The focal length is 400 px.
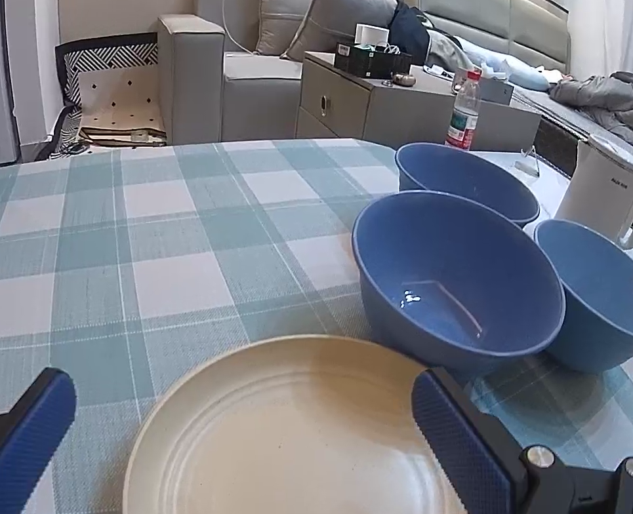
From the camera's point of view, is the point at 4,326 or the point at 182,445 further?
the point at 4,326

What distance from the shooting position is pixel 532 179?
0.994 meters

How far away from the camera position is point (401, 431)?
239mm

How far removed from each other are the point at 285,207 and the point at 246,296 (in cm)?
15.6

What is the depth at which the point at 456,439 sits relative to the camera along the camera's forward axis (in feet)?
0.295

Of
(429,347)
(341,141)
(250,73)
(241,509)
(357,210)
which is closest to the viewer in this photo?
(241,509)

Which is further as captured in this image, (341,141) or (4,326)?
(341,141)

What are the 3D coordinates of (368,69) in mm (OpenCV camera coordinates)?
(146, -462, 924)

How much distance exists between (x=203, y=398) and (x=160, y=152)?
0.414 meters

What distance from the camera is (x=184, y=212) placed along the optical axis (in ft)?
1.365

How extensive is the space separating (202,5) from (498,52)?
6.748 ft

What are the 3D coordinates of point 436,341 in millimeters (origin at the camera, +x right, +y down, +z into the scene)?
(68, 46, 216)

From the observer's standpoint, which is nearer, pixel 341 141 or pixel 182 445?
pixel 182 445

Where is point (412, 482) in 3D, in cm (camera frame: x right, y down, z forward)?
(6.4, 13.5, 21.2)

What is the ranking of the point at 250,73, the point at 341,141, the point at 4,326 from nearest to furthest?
the point at 4,326
the point at 341,141
the point at 250,73

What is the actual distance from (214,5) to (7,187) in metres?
1.681

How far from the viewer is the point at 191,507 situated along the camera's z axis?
179 mm

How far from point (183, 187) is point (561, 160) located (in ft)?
5.426

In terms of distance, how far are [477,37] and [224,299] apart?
2744 millimetres

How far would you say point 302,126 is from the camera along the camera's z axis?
4.243 ft

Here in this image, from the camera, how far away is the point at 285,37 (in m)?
1.703

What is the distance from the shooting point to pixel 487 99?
1.053 meters

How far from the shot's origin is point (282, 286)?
13.83 inches
